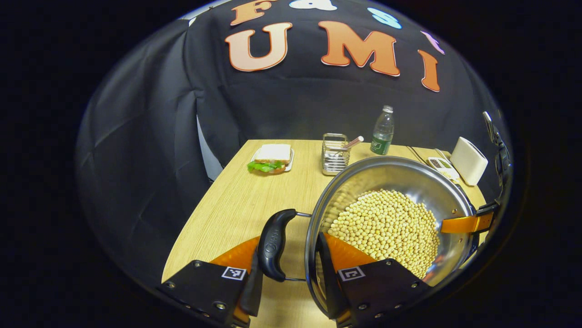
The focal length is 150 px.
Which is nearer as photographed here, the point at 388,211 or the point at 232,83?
the point at 388,211

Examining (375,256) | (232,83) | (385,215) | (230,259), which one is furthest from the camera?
(232,83)

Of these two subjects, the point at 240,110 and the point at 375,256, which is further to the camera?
the point at 240,110

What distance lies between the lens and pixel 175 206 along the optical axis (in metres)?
0.47

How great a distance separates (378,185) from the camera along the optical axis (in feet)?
0.65

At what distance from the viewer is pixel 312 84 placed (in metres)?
0.44

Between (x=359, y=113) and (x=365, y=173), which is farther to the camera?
(x=359, y=113)

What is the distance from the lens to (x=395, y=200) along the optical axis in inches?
7.31

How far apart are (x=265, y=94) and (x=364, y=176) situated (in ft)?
1.60

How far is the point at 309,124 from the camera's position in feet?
1.82

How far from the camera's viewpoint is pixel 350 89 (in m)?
0.43

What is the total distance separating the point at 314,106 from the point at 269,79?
8.12 inches

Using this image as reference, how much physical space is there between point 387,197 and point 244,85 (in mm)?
594

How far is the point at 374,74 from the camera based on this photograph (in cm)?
35.5

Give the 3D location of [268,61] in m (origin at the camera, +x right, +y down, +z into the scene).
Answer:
(-0.078, -0.420, 0.383)

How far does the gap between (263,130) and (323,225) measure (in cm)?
53.3

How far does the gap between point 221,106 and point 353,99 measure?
538 mm

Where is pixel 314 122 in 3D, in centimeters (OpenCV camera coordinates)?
(9.5, -19.4, 54.9)

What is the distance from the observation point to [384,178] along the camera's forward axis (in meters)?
0.19

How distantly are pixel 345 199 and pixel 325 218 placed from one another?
4.5 cm

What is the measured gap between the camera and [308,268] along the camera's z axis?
86 millimetres

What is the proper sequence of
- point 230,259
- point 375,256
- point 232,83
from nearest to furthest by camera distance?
point 230,259 < point 375,256 < point 232,83

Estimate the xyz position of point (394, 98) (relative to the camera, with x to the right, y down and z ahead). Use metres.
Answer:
(0.407, -0.297, 0.396)
